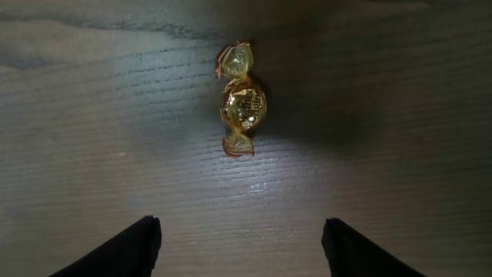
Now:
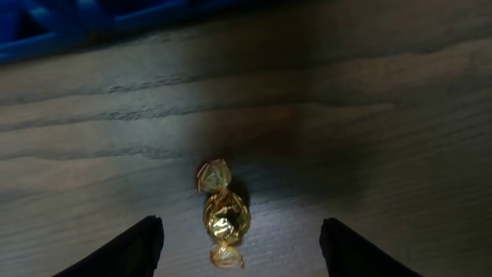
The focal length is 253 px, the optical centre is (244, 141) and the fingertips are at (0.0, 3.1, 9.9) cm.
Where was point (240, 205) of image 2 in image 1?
[258, 91]
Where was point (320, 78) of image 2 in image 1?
out of view
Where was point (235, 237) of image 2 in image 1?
[249, 122]
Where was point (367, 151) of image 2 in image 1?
[390, 55]
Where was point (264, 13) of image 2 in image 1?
out of view
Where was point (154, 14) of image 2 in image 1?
out of view
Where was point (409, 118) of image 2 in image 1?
[440, 22]
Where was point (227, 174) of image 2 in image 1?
[249, 57]
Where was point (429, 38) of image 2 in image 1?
out of view
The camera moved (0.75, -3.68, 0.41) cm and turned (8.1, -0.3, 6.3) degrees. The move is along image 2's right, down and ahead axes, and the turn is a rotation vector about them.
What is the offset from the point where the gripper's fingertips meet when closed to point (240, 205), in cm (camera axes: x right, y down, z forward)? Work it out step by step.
Same point in image 1: (258, 91)
Lens distortion: small
Without the rotation = (258, 91) rotated by (-8.1, 0.3, -6.3) degrees = (256, 126)
Parallax in y = 126 − 205 = -79 px
Pixels from centre = 126 − 141 = -15 px
Depth = (focal length × move down − pixels from centre × move ahead) ÷ parallax = (253 × (-3.68) − (-15) × 0.41) ÷ (-79) = (-931.04 − (-6.15)) ÷ (-79) = -924.89 ÷ (-79) = 11.7 cm
Right of the camera = (x − centre x) × depth ÷ focal length = (240 − 244) × 11.7 ÷ 253 = -0.2 cm
Down from the camera = (y − centre y) × depth ÷ focal length = (205 − 141) × 11.7 ÷ 253 = 3.0 cm
Offset = (right, down, depth) − fingertips = (-0.2, 3.0, 11.7) − (0.0, 3.1, 9.9) = (-0.2, -0.1, 1.8) cm
Would the fingertips close on that exact spot? no
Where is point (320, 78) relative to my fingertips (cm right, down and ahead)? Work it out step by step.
Same point in image 1: out of view, so can't triangulate
Estimated depth ≈ 11.2 cm
Right of the camera = (x − centre x) × depth ÷ focal length = (320 − 244) × 11.2 ÷ 253 = 3.4 cm
Down from the camera = (y − centre y) × depth ÷ focal length = (78 − 141) × 11.2 ÷ 253 = -2.8 cm
Offset = (right, down, depth) − fingertips = (3.4, -2.8, 11.2) − (0.0, 3.1, 9.9) = (3.4, -5.9, 1.3) cm
Would the fingertips close on that exact spot? no
